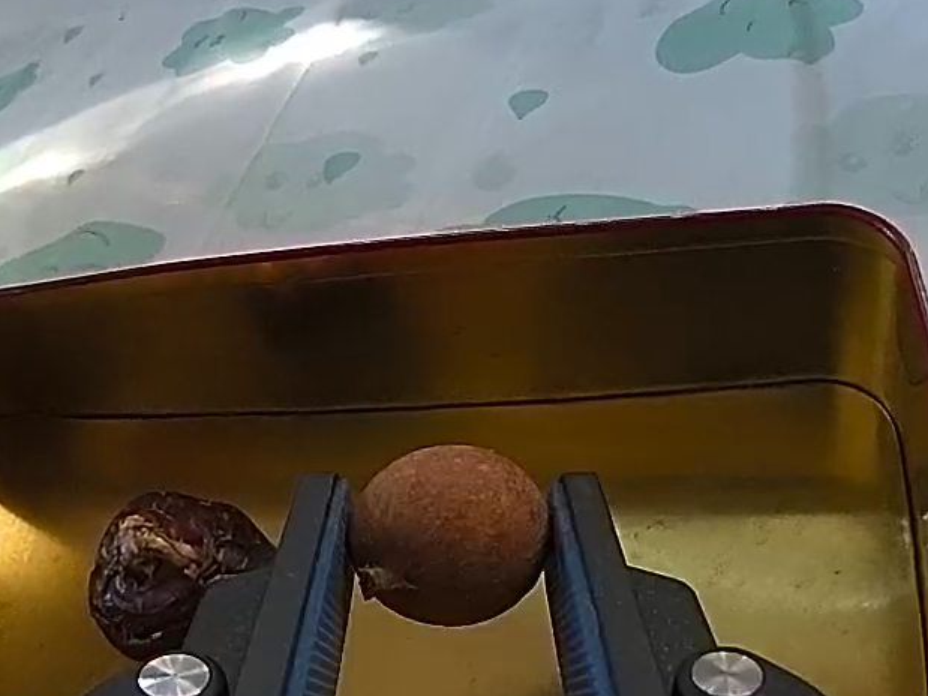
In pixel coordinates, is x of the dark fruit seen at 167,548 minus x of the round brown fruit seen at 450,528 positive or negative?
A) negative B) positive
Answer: A
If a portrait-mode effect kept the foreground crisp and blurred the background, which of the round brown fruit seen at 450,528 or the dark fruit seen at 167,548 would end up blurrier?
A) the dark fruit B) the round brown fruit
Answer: A
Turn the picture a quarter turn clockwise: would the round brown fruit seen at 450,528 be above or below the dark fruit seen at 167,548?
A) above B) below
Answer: B
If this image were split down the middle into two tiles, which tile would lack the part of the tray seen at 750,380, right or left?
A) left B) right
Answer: A
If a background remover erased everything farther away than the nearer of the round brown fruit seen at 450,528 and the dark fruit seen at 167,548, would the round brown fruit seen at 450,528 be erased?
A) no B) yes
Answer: A
